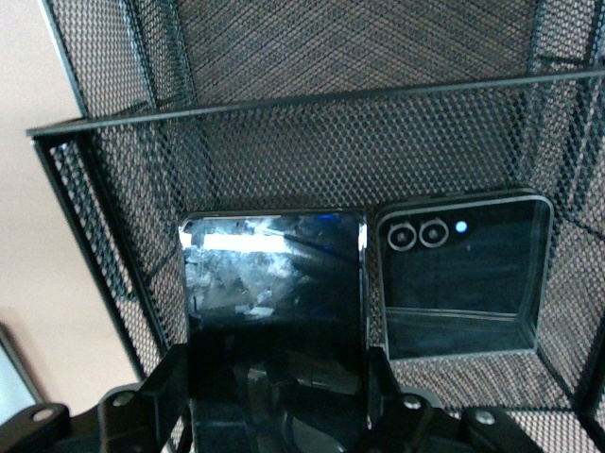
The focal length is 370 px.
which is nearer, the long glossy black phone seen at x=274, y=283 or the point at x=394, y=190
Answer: The long glossy black phone seen at x=274, y=283.
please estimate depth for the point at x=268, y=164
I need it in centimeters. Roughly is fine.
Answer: Around 28 cm.
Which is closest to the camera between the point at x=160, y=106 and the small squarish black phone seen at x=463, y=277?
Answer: The small squarish black phone seen at x=463, y=277.
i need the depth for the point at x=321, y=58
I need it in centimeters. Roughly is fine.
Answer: Around 25 cm.
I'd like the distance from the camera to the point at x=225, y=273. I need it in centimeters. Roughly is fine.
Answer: Around 14 cm.
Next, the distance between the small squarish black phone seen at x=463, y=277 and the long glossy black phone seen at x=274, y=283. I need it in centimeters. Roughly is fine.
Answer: Around 8 cm.
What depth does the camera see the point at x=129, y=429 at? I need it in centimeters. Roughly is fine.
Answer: Around 10 cm.
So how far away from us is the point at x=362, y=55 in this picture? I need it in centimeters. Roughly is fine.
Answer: Around 25 cm.
